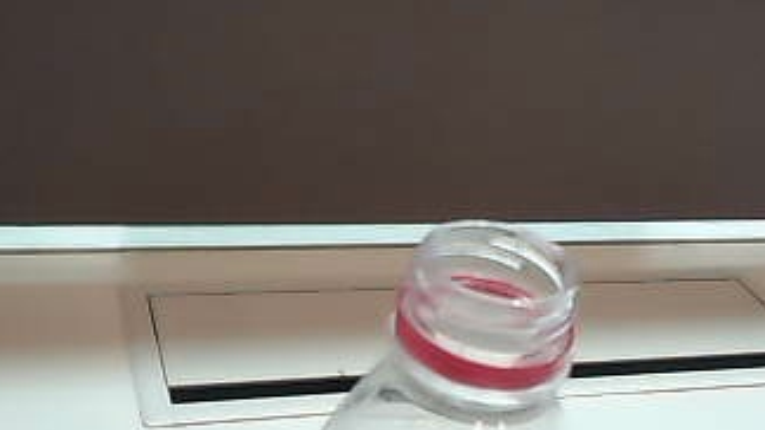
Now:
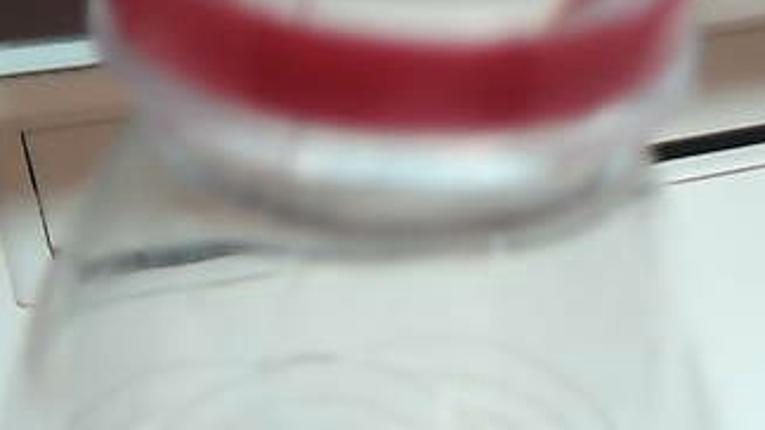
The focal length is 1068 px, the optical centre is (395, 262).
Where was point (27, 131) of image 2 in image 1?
[151, 295]
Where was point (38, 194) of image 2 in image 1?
[159, 345]
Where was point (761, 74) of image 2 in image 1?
[717, 315]
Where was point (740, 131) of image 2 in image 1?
[693, 359]
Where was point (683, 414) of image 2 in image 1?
out of view
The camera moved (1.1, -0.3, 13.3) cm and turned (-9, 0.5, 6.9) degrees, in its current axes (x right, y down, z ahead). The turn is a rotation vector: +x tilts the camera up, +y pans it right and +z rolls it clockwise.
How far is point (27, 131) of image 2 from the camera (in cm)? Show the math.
Match in image 1: (151, 295)
Lens distortion: small
Corrected for the turn = (151, 295) rotated by (9, -0.5, -6.9) degrees = (135, 157)
Disparity in x = 135 − 27 = 108 px
Pixels from centre = 135 − 395 = -260 px
Depth = (focal length × move right − pixels from centre × move ahead) ÷ disparity = (1068 × 1.1 − (-260) × 13.3) ÷ 108 = (1174.8 − (-3458)) ÷ 108 = 4632.8 ÷ 108 = 42.9 cm
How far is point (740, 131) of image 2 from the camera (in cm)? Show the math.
Match in image 1: (693, 359)
Lens distortion: small
Corrected for the turn = (693, 359) rotated by (9, -0.5, -6.9) degrees = (683, 155)
Disparity in x = 683 − 740 = -57 px
Pixels from centre = 683 − 395 = 288 px
Depth = (focal length × move right − pixels from centre × move ahead) ÷ disparity = (1068 × 1.1 − 288 × 13.3) ÷ (-57) = (1174.8 − 3830.4) ÷ (-57) = -2655.6 ÷ (-57) = 46.6 cm
